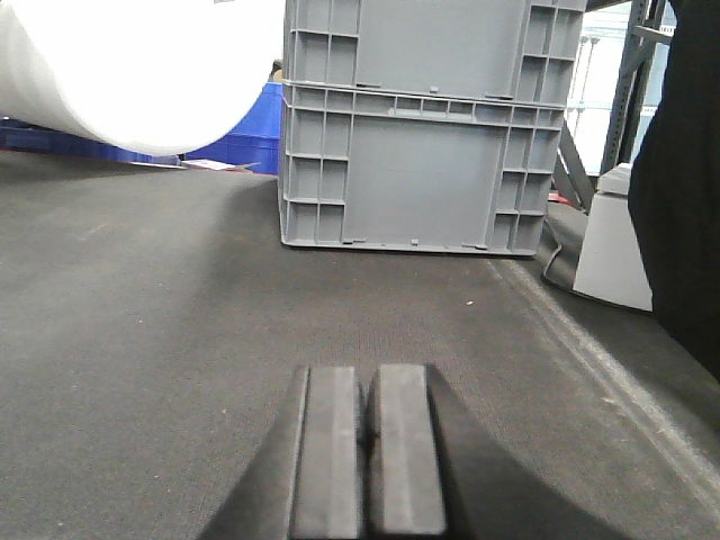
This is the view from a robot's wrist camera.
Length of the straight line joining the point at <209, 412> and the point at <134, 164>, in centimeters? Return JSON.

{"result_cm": 108.4}

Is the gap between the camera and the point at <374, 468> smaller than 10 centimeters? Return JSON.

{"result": true}

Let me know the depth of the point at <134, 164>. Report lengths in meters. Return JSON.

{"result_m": 1.355}

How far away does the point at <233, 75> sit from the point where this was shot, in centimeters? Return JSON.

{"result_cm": 136.2}

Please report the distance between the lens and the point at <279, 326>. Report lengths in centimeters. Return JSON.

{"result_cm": 57.5}

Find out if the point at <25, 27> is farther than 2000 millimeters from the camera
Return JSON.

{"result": false}

